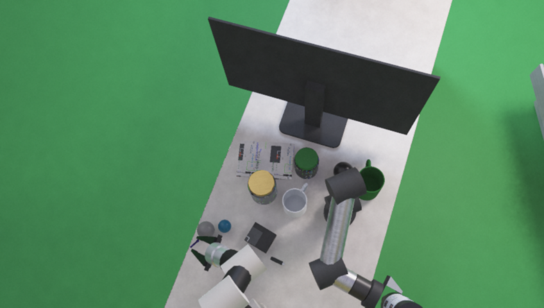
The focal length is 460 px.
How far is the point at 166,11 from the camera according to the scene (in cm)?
256.6

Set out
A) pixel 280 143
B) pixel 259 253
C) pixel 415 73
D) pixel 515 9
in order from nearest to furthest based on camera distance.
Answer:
pixel 415 73
pixel 259 253
pixel 280 143
pixel 515 9

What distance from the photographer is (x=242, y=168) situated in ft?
5.137

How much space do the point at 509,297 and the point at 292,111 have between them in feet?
4.148

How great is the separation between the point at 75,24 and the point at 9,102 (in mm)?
554

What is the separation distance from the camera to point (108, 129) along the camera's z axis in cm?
235.4

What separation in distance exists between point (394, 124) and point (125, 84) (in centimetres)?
154.2

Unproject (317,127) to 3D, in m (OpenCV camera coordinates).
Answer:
(0.157, -0.091, 1.595)

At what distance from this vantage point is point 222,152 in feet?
7.472

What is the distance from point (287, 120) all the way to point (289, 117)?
0.017m

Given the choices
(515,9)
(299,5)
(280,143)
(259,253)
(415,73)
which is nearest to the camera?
(415,73)

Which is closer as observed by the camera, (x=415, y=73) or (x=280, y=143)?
(x=415, y=73)

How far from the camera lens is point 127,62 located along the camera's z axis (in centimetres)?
247.5

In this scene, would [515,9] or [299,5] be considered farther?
[515,9]

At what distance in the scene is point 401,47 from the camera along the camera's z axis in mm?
1689

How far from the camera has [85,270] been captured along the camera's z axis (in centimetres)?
213.1

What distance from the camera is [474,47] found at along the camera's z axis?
7.809 feet

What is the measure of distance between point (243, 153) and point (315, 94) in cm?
35.5

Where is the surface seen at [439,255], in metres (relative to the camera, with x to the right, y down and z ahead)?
(0.743, 0.450, 2.058)

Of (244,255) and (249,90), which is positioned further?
(249,90)

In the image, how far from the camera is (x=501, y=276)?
2.014 meters

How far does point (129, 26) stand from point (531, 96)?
210.8 centimetres

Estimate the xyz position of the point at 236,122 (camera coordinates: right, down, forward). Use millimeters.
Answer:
(-178, -159, 2325)
